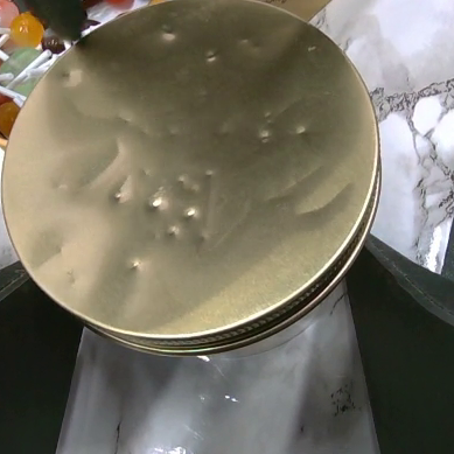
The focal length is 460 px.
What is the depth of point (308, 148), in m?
0.093
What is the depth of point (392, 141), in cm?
16.9
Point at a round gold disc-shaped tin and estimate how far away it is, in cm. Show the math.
Pixel: (190, 163)
Edges: (2, 175), (378, 175)
Size in the image = 378 − 2 = 376 px
True size ≈ 7.8 cm
Depth = focal length × true size / size in the image = 460 × 7.8 / 376 = 9.5 cm
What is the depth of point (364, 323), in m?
0.125
